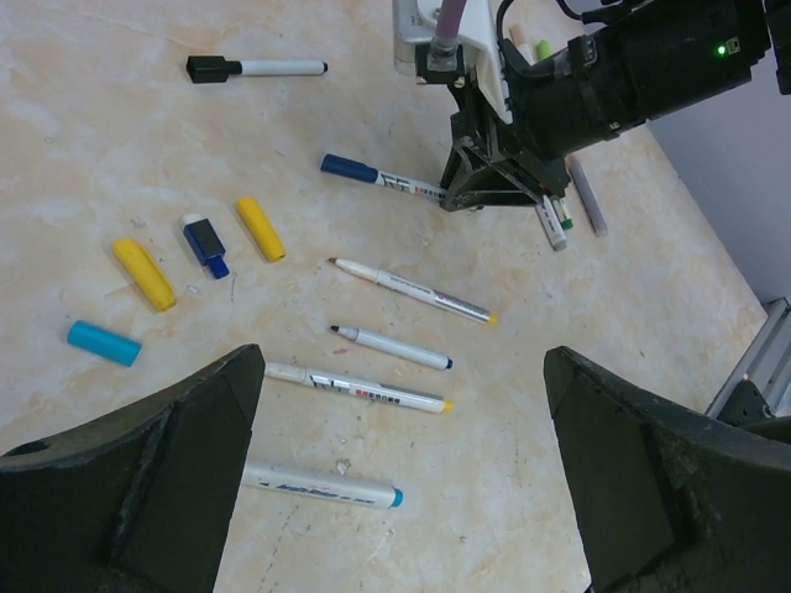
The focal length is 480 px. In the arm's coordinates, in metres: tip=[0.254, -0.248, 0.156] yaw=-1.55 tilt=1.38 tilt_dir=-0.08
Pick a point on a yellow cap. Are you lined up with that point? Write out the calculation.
Yellow cap: at (251, 213)
Going straight down, the gripper lands at: (284, 439)
Offset right in the image ≈ -0.039 m
Offset up in the image ≈ 0.127 m
Image right, in the arm's axes = (cos(yaw), sin(yaw)) = (cos(-1.55), sin(-1.55)) = (0.021, -1.000)
Image up, in the arm's axes = (-sin(yaw), cos(yaw)) = (1.000, 0.021)
Move = offset right · image right + offset up · image up = -0.039 · (0.021, -1.000) + 0.127 · (1.000, 0.021) = (0.126, 0.042) m
Goal = tip + move = (0.254, -0.248) + (0.126, 0.042) = (0.380, -0.206) m
Distance to move = √(0.126² + 0.042²) = 0.133 m
Lined up (within 0.02 m)? 0.133 ≥ 0.02, so no
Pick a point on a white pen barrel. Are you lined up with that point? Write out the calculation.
White pen barrel: at (251, 67)
Going straight down, the gripper lands at: (284, 439)
Offset right in the image ≈ -0.059 m
Offset up in the image ≈ 0.240 m
Image right, in the arm's axes = (cos(yaw), sin(yaw)) = (cos(-1.55), sin(-1.55)) = (0.021, -1.000)
Image up, in the arm's axes = (-sin(yaw), cos(yaw)) = (1.000, 0.021)
Move = offset right · image right + offset up · image up = -0.059 · (0.021, -1.000) + 0.240 · (1.000, 0.021) = (0.239, 0.064) m
Goal = tip + move = (0.254, -0.248) + (0.239, 0.064) = (0.493, -0.184) m
Distance to move = √(0.239² + 0.064²) = 0.247 m
Lined up (within 0.02 m)? 0.247 ≥ 0.02, so no
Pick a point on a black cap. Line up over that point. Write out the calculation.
Black cap: at (204, 68)
Going straight down, the gripper lands at: (284, 439)
Offset right in the image ≈ -0.086 m
Offset up in the image ≈ 0.220 m
Image right, in the arm's axes = (cos(yaw), sin(yaw)) = (cos(-1.55), sin(-1.55)) = (0.021, -1.000)
Image up, in the arm's axes = (-sin(yaw), cos(yaw)) = (1.000, 0.021)
Move = offset right · image right + offset up · image up = -0.086 · (0.021, -1.000) + 0.220 · (1.000, 0.021) = (0.218, 0.091) m
Goal = tip + move = (0.254, -0.248) + (0.218, 0.091) = (0.472, -0.157) m
Distance to move = √(0.218² + 0.091²) = 0.236 m
Lined up to begin with (within 0.02 m)? 0.236 ≥ 0.02, so no
